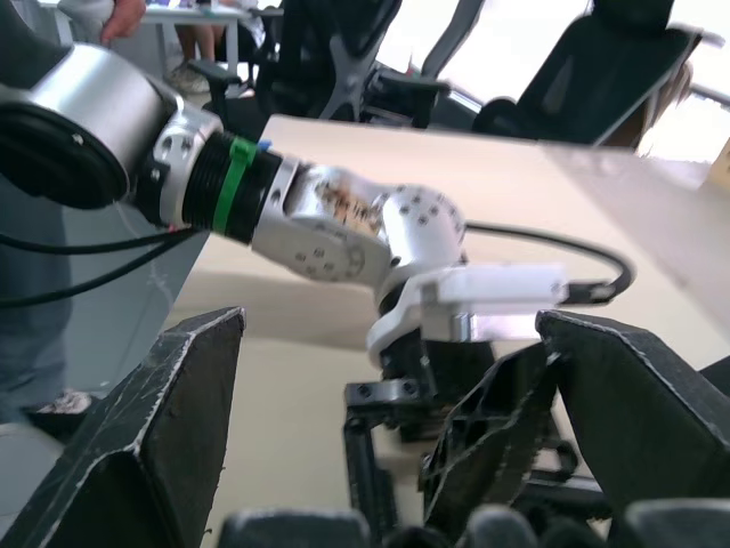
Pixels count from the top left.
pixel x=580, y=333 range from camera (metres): 0.084
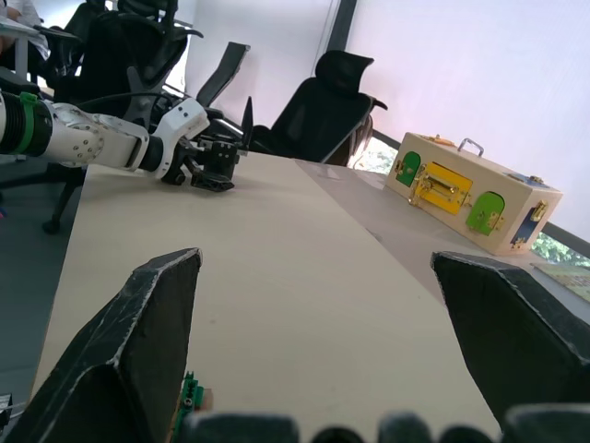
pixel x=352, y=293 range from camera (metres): 0.395
